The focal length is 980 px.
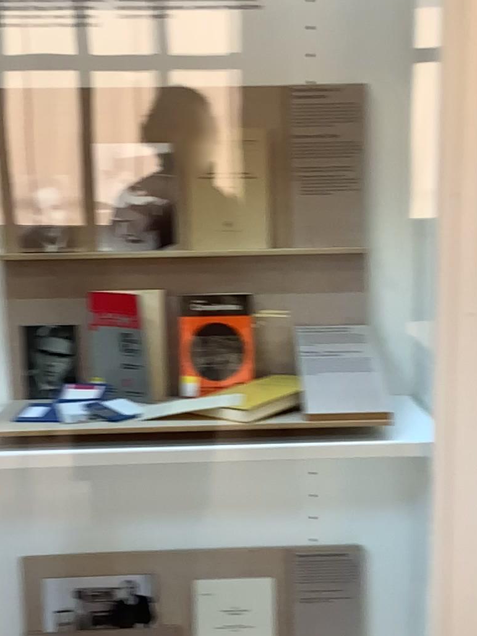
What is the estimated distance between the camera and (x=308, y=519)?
81.2 inches

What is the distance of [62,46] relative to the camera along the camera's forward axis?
1907 mm

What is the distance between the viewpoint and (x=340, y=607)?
81.3 inches

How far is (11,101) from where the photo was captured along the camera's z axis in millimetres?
1910

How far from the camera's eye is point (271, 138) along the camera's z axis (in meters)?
1.92

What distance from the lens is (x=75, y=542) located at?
6.76ft

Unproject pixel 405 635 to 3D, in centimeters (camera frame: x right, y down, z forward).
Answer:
(36, 68, 208)

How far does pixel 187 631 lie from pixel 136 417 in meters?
0.60

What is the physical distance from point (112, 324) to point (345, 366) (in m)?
0.46

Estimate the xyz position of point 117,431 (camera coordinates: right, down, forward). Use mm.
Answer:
(-209, 197, 1704)

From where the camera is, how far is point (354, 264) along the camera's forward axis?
1975 millimetres

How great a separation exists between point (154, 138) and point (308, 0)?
40cm

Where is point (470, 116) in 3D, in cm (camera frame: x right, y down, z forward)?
(37, -32, 156)

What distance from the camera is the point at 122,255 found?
6.34 ft

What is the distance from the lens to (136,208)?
181cm
